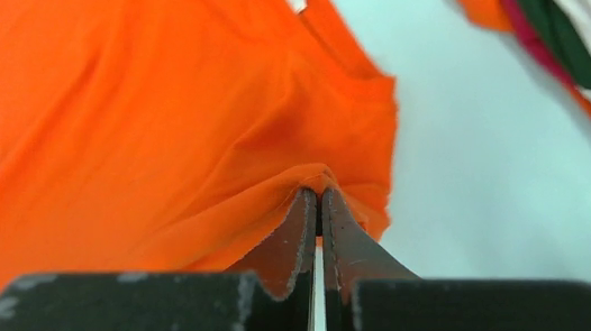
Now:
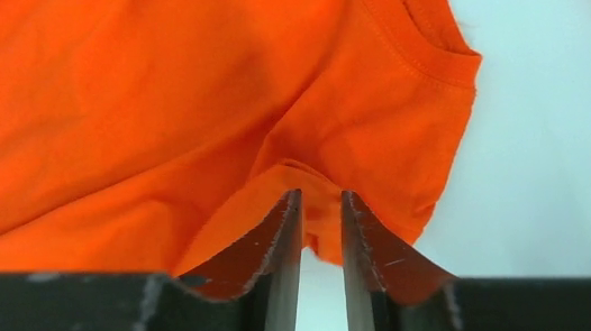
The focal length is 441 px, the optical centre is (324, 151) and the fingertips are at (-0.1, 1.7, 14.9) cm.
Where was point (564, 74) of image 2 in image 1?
[461, 79]
